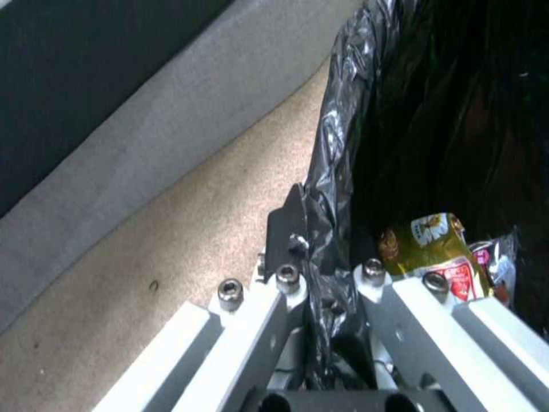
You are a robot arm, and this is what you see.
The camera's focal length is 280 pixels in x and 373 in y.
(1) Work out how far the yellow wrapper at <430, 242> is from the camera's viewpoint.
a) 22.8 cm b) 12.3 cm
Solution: a
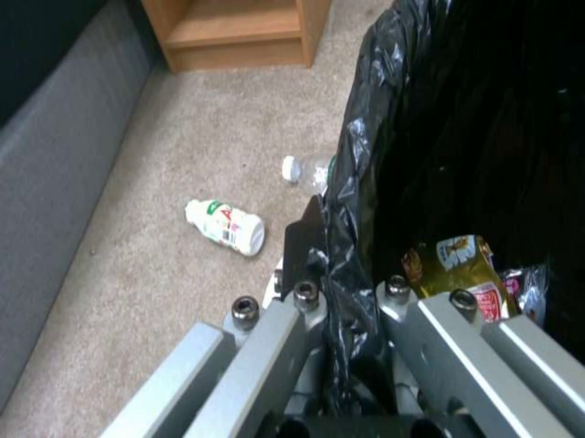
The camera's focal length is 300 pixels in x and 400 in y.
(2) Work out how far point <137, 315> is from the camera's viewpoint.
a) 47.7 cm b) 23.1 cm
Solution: a
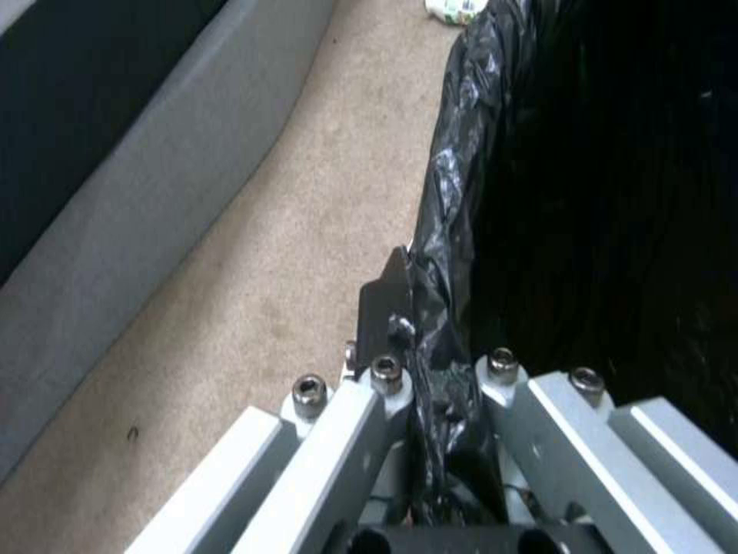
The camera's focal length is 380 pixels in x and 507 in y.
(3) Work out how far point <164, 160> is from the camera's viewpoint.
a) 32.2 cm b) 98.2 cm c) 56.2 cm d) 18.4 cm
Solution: c
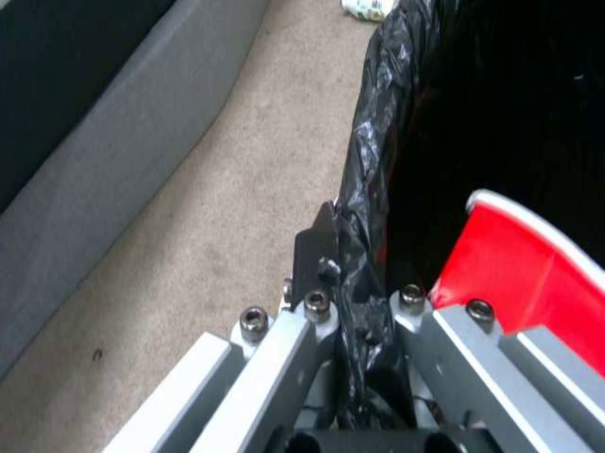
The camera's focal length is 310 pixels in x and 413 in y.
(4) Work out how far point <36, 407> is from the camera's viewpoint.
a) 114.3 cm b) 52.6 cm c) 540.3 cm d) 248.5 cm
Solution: b
